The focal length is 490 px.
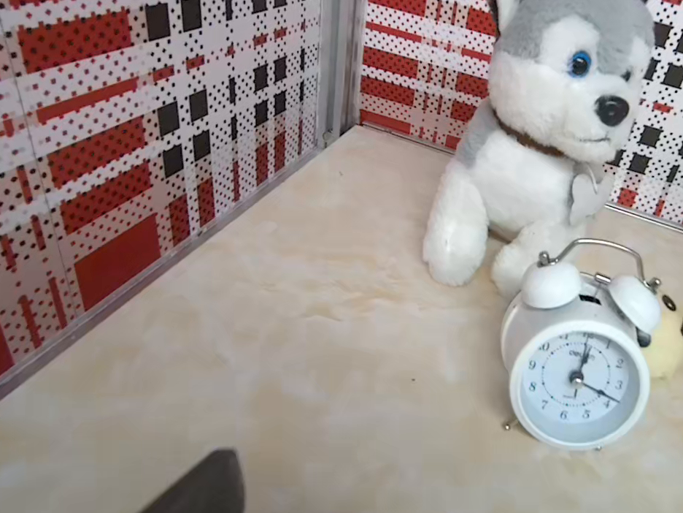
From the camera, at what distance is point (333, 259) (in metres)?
0.39

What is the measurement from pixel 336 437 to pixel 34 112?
0.24 meters

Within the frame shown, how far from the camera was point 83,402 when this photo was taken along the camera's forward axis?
0.31 meters

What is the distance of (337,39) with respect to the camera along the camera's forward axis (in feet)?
1.75

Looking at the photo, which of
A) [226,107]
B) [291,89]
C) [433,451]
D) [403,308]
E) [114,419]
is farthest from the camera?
[291,89]

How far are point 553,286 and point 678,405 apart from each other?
15.1cm

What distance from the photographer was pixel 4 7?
28.5cm

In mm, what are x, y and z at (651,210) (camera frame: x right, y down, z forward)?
(364, -48, 513)

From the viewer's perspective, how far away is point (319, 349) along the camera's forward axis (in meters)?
0.33

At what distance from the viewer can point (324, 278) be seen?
380 millimetres

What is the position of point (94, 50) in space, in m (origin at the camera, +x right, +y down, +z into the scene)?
(-0.142, -0.118, 0.335)

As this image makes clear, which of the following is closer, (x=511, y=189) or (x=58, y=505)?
(x=58, y=505)

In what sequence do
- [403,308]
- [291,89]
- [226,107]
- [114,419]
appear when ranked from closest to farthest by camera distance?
[114,419], [403,308], [226,107], [291,89]

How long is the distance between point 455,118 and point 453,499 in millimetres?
413

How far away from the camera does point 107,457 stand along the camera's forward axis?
0.933 feet

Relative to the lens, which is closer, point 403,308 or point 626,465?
point 626,465

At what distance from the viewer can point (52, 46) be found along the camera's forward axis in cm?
31.3

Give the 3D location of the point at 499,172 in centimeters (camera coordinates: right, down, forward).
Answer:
(10.8, -5.4, 32.1)

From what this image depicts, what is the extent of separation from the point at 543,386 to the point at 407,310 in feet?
0.41

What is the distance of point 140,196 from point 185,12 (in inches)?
5.14

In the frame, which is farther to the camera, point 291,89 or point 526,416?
point 291,89

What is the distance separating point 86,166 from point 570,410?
327 mm

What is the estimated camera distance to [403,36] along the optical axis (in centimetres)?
53.9
